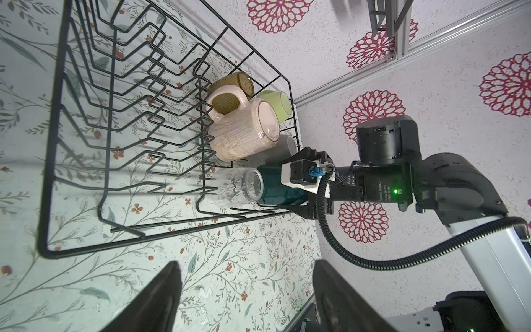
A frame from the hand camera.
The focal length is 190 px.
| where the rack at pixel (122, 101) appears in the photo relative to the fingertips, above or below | above |
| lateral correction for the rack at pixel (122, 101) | left |
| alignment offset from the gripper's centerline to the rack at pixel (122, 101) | 18.9 cm left; 4.1 cm up |
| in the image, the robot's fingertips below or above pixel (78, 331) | above |
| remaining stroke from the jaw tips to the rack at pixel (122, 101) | 23.4 cm |
